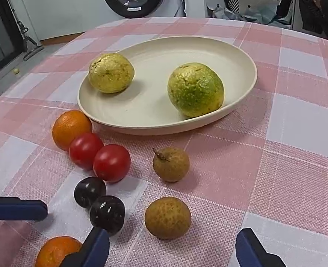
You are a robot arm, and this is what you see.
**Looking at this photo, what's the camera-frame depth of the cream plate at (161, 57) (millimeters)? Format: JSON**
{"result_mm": 311}

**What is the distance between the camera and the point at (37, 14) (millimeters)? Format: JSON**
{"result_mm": 2073}

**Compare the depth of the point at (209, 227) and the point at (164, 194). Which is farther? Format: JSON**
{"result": "point at (164, 194)"}

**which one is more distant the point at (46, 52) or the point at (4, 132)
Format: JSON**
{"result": "point at (46, 52)"}

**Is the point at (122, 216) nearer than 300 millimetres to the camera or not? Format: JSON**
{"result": true}

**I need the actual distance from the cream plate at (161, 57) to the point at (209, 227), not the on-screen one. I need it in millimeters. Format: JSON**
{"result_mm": 242}

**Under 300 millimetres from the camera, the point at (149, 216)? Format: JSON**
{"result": true}

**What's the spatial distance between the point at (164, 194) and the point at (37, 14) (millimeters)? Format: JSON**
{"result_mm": 2785}

